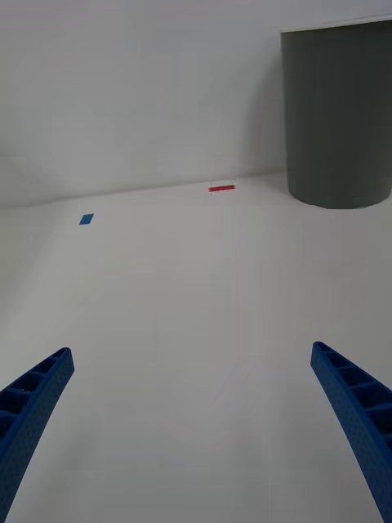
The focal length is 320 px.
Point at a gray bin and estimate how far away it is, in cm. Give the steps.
Location: (338, 115)
Edges: (336, 26), (336, 208)
Apparent size = 208 - 26 = 182 px
True size ≈ 22.8 cm
Depth = focal length · true size / apparent size = 320 · 22.8 / 182 = 40.1 cm
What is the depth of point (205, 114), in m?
0.552
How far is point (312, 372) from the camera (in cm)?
26.4
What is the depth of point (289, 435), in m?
0.226
